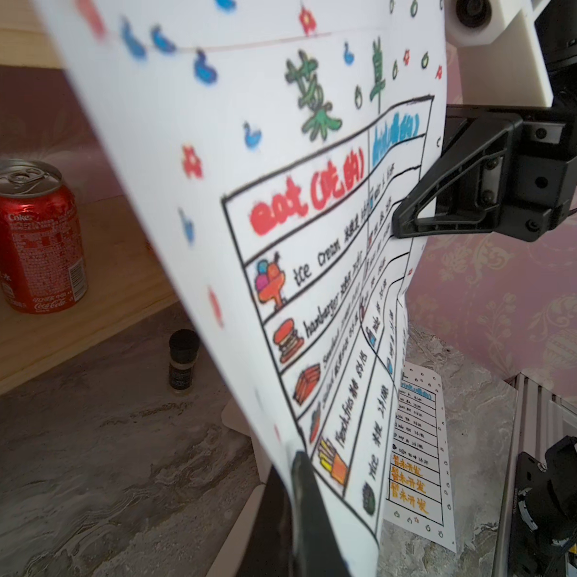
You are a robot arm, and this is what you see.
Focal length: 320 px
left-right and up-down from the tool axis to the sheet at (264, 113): left by 0.2 inches and up by 3.4 inches
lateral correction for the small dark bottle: left
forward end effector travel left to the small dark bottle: 11.8 inches
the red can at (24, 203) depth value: 9.1 inches
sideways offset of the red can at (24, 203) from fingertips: left by 7.5 inches
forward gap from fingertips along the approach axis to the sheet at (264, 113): 0.7 inches
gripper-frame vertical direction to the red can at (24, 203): up
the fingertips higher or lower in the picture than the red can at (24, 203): lower
